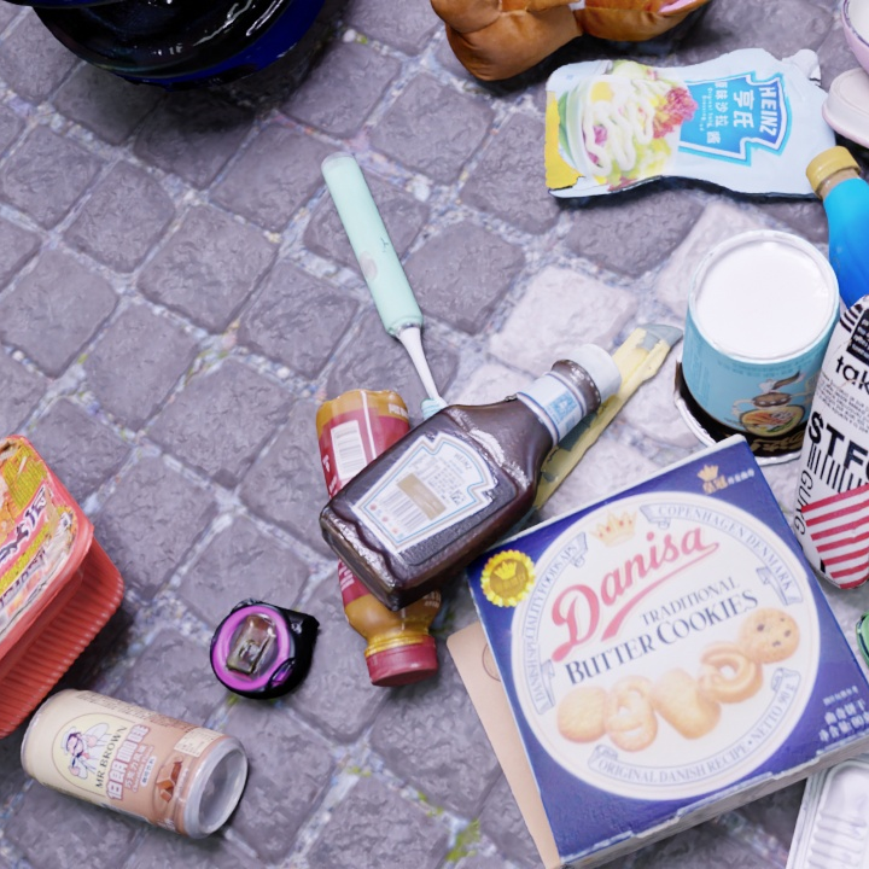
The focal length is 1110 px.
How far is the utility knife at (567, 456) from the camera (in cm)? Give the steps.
Edge pixels: (681, 330), (511, 531)
True span across the line of sight: about 16.4 cm
Span in pixels = sqrt((681 - 511)^2 + (531 - 330)^2) = 263 px
Distance = focal length * true span / span in pixels = 1110 * 16.4 / 263 = 69.2 cm
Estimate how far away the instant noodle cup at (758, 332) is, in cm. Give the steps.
Edge pixels: (771, 230), (709, 445)
True span across the line of sight: about 12.8 cm
Span in pixels = sqrt((771 - 709)^2 + (445 - 230)^2) = 224 px
Distance = focal length * true span / span in pixels = 1110 * 12.8 / 224 = 63.4 cm
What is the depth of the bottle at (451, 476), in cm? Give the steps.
Edge pixels: (347, 568), (611, 356)
True span across the line of sight: about 19.6 cm
Span in pixels = sqrt((611 - 347)^2 + (568 - 356)^2) = 339 px
Distance = focal length * true span / span in pixels = 1110 * 19.6 / 339 = 64.2 cm
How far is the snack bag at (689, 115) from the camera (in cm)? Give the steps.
Edge pixels: (544, 137), (834, 135)
True span across the line of sight: about 19.3 cm
Span in pixels = sqrt((834 - 544)^2 + (137 - 135)^2) = 290 px
Distance = focal length * true span / span in pixels = 1110 * 19.3 / 290 = 73.9 cm
